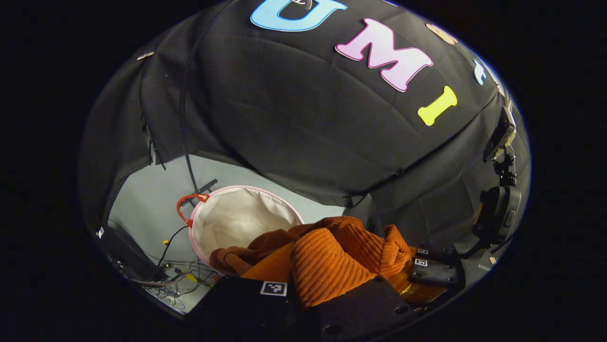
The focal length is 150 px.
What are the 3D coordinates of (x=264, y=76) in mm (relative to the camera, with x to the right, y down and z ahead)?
(-151, -426, 466)

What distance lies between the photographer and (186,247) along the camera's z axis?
21.33 inches

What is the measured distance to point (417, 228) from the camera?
0.609 m

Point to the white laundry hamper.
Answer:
(236, 218)

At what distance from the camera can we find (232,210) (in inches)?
21.06

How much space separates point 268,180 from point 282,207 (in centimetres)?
54.9

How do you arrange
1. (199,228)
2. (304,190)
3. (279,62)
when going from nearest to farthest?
(199,228) → (279,62) → (304,190)

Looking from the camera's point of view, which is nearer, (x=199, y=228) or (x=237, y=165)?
(x=199, y=228)

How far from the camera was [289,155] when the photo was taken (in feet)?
2.718

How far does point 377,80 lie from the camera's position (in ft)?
1.451

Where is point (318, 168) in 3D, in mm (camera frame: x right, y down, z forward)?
(91, -25, 896)

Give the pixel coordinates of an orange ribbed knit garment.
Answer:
(332, 257)

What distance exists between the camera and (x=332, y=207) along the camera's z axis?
1.140m

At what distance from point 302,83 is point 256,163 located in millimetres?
598

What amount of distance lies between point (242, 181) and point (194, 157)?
0.404 meters

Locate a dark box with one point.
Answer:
(137, 261)

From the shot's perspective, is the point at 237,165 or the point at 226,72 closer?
the point at 226,72

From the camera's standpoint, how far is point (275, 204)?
52.4 cm

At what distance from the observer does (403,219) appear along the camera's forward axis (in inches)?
28.72
